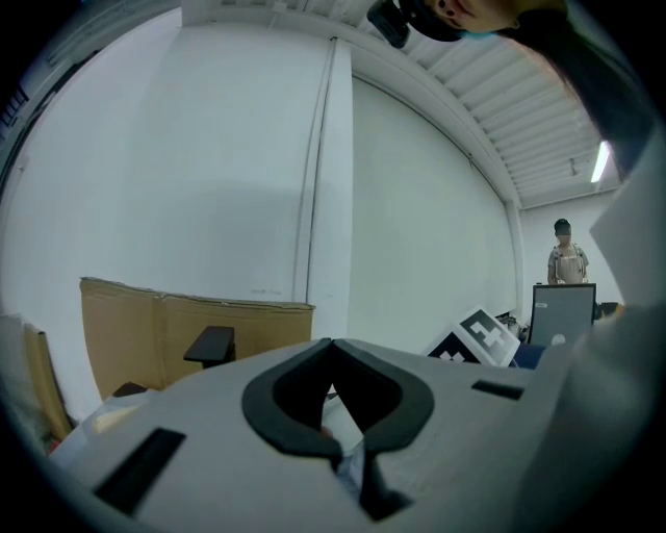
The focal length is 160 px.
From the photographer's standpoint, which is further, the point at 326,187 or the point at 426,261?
the point at 426,261

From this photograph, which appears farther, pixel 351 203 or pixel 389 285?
pixel 389 285

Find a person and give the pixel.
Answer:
(567,256)

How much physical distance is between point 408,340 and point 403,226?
0.583 metres

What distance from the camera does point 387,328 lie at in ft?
2.144

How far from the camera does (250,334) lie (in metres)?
0.266

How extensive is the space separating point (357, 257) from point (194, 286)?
535 mm

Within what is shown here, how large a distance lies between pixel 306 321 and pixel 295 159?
0.406 m

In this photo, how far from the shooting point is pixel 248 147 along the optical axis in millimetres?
328

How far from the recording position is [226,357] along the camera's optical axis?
0.444 feet

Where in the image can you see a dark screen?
(562, 311)

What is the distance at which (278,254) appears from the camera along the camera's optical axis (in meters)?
0.339

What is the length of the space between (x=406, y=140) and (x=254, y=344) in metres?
1.353

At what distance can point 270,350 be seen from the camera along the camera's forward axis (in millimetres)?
275

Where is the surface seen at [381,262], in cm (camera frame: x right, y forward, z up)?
(21.4, 66.9, 0.5)

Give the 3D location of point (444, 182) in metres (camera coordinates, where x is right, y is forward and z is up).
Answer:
(0.875, 0.989, 0.634)

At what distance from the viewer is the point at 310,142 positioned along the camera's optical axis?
392 millimetres

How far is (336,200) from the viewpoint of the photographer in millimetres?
371

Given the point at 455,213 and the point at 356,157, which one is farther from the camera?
the point at 455,213
